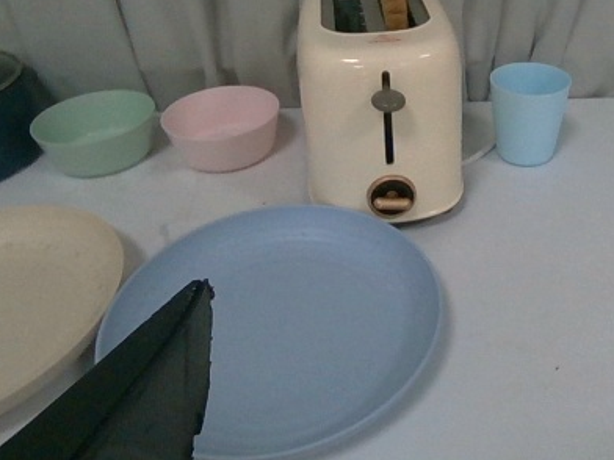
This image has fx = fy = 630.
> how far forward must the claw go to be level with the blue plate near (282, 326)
23.9cm.
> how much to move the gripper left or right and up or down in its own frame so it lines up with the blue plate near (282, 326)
Left 8.5cm / down 26.1cm.
